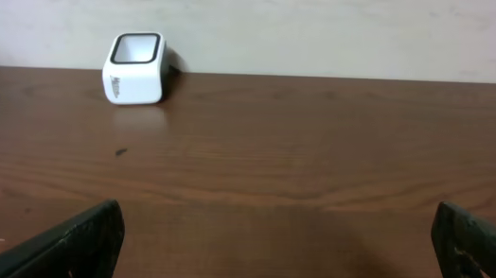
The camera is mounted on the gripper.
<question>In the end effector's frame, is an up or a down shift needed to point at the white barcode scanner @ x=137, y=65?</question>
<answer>down</answer>
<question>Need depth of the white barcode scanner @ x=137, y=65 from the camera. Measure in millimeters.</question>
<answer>474</answer>
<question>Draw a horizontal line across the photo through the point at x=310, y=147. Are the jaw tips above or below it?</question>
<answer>below</answer>
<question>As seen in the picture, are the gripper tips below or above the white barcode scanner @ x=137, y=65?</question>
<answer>below</answer>
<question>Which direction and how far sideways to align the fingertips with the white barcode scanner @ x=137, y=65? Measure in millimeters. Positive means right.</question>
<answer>-215</answer>
